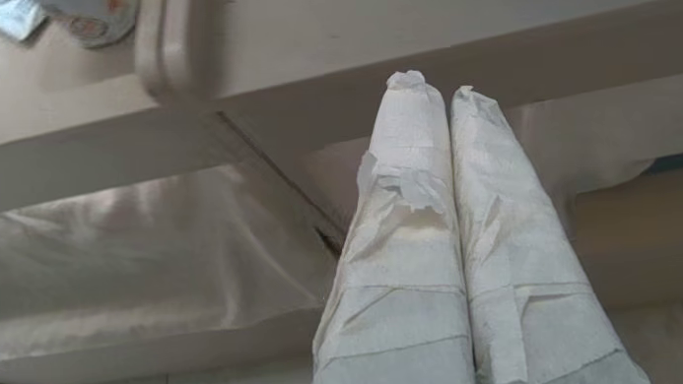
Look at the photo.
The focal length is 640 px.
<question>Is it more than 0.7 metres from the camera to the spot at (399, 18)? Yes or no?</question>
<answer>No.</answer>
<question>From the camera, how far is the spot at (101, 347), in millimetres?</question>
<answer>933 millimetres.</answer>
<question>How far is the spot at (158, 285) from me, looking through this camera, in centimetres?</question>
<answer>87.8 centimetres.</answer>
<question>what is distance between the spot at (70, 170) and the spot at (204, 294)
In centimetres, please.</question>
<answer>44.2 centimetres.</answer>
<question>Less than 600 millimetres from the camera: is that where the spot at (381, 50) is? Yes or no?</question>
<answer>Yes.</answer>
